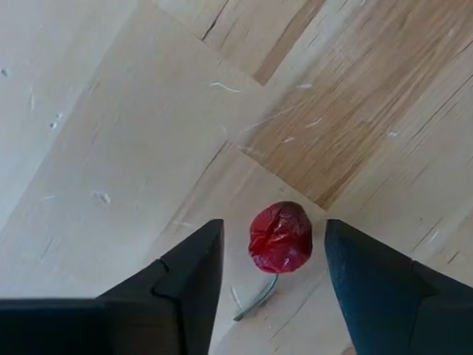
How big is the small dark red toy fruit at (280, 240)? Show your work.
Actual size ≈ 2.4 cm
Endpoints: (280, 202), (280, 272)
Apparent size = 272 - 202 = 70 px
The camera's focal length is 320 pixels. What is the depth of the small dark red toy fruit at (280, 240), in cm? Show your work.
Depth = focal length × actual size / apparent size = 320 × 2.4 / 70 = 11.0 cm
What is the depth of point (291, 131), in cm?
10.9
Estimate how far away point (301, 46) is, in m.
0.103
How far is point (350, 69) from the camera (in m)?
0.105
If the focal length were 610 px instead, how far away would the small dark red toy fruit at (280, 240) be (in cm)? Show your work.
Depth = focal length × actual size / apparent size = 610 × 2.4 / 70 = 20.9 cm
